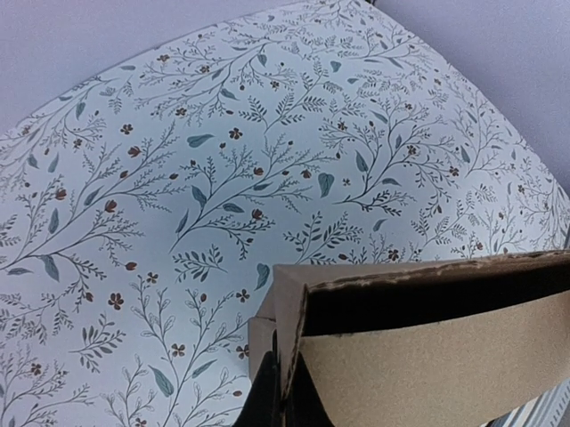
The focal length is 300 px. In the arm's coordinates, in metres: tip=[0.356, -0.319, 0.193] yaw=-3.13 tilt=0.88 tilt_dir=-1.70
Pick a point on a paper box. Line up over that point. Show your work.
Paper box: at (426, 344)
Going straight down, the gripper lands at: (283, 365)
Error right in the picture ~ 0.063 m
Error up in the picture ~ 0.003 m
Picture right, in the arm's axes = (cos(yaw), sin(yaw)) = (cos(-3.13), sin(-3.13)) = (-1.000, -0.012)
Picture up, in the arm's axes = (-sin(yaw), cos(yaw)) = (0.012, -1.000)
Move = error right * picture right + error up * picture up = 0.063 * (-1.000, -0.012) + 0.003 * (0.012, -1.000) = (-0.063, -0.004) m
New position = tip + move = (0.356, -0.319) + (-0.063, -0.004) = (0.293, -0.323) m
Length of the move = sqrt((-0.063)**2 + (-0.004)**2) = 0.063 m
Lined up already (within 0.02 m)? 0.063 >= 0.02, so no
